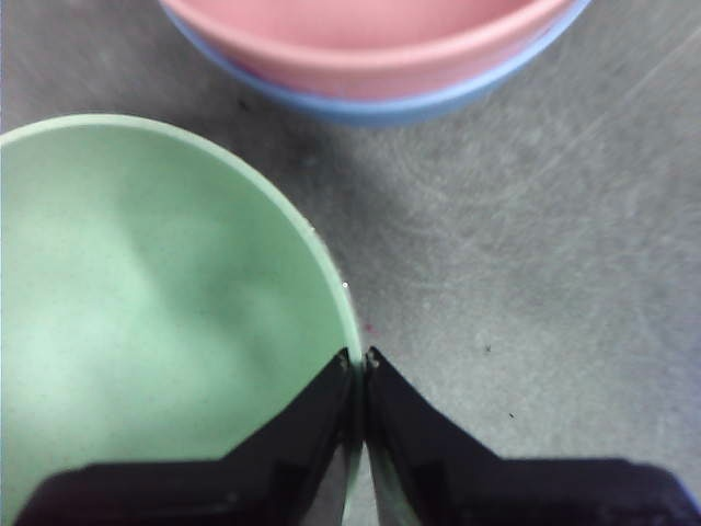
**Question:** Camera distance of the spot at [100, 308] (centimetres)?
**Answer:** about 18.0 cm

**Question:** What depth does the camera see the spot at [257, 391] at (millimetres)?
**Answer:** about 181 mm

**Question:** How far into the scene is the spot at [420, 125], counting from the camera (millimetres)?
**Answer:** about 215 mm

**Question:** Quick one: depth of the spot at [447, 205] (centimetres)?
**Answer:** about 21.1 cm

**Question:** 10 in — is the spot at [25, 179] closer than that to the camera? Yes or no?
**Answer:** yes

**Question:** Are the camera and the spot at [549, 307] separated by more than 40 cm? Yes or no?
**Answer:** no

